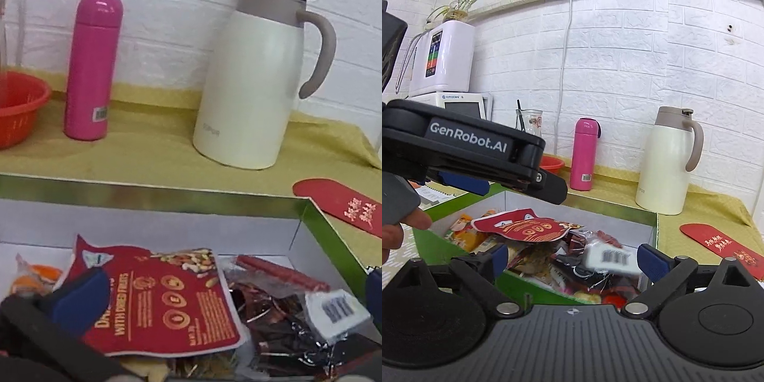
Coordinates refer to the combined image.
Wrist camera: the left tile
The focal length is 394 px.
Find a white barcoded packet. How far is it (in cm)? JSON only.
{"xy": [338, 312], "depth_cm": 25.0}
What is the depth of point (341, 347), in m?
0.226
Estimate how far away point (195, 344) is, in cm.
19.4
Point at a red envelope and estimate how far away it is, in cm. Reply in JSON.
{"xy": [371, 219], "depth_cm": 50.6}
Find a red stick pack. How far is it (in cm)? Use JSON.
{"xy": [275, 274], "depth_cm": 27.1}
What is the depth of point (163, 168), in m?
0.505
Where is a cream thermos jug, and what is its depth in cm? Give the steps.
Position in the image: (261, 78)
Edges: (211, 51), (307, 97)
Apparent size = √((307 - 211)² + (97 - 51)²) = 106 px
True size ≈ 14.9 cm
Depth = focal length · true size / apparent size = 394 · 14.9 / 106 = 55.4 cm
